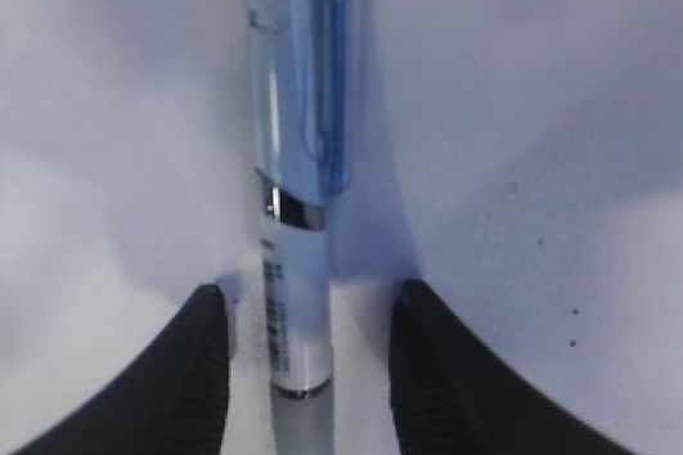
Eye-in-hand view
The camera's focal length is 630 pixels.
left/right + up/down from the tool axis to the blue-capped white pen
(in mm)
1 mm left; 36 mm up

